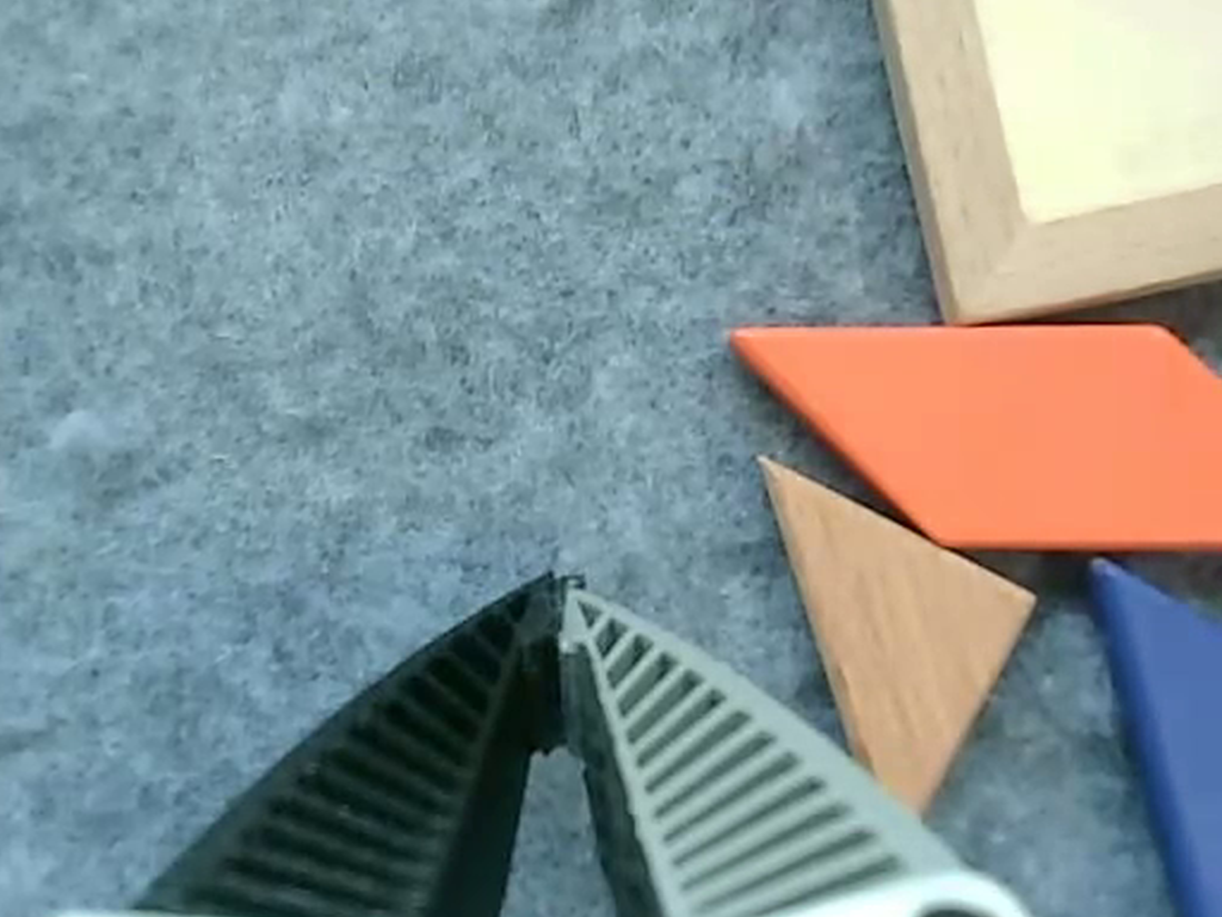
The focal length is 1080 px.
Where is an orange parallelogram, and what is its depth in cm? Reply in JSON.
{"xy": [1048, 438], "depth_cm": 12.0}
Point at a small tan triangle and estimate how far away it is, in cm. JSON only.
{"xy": [915, 624], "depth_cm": 12.0}
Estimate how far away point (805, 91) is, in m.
0.14
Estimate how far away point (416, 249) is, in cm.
13.9
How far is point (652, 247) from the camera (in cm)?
13.6
